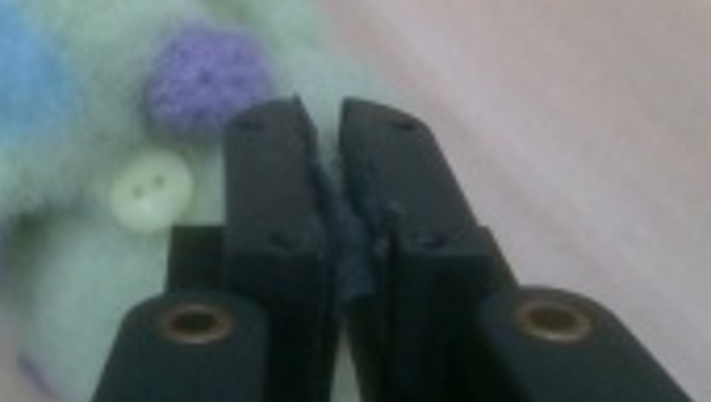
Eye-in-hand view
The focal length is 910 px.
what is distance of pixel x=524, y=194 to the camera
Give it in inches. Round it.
6
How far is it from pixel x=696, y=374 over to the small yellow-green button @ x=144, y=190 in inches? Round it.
4
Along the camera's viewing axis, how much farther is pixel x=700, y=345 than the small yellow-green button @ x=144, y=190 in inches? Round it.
2
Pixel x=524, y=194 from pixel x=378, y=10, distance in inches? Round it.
2
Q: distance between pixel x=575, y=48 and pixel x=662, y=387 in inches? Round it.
5
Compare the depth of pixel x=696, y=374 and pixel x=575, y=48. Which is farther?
pixel x=575, y=48
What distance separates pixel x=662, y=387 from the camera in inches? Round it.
3
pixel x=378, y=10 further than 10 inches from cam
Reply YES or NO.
NO
